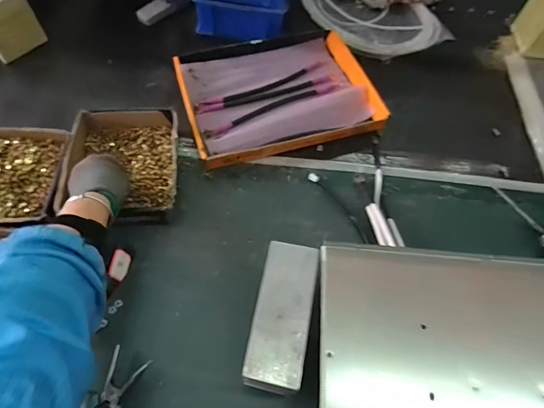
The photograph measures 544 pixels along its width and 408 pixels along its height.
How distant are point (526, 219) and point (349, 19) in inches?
22.30

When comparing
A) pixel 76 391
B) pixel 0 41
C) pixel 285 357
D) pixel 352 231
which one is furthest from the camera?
pixel 0 41

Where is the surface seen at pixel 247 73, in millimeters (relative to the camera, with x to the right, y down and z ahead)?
(-51, -262, 731)

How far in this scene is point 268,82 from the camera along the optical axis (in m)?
0.733

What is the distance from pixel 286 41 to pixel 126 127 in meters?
0.387

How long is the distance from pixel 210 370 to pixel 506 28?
0.953 m

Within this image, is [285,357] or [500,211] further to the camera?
[500,211]

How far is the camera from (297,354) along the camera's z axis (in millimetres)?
392

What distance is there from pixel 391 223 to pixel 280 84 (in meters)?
0.356

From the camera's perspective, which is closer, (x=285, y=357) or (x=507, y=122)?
(x=285, y=357)

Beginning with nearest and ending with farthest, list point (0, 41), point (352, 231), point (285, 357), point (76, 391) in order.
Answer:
point (76, 391) → point (285, 357) → point (352, 231) → point (0, 41)

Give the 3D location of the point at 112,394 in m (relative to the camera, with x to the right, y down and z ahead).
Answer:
(-0.200, 0.239, 0.442)

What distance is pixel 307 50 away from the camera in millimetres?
780

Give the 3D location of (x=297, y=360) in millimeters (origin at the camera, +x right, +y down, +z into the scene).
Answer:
(26, 165, 389)

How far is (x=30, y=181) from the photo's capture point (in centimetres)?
54.9

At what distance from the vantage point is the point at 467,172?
2.217 ft

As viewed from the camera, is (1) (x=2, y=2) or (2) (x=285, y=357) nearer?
(2) (x=285, y=357)

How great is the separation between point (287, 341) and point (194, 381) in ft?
0.541

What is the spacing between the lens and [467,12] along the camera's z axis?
0.919 metres

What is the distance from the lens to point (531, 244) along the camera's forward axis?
604 millimetres

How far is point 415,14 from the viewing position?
868mm

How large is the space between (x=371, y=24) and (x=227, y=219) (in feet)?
1.932

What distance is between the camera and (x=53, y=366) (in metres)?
0.238
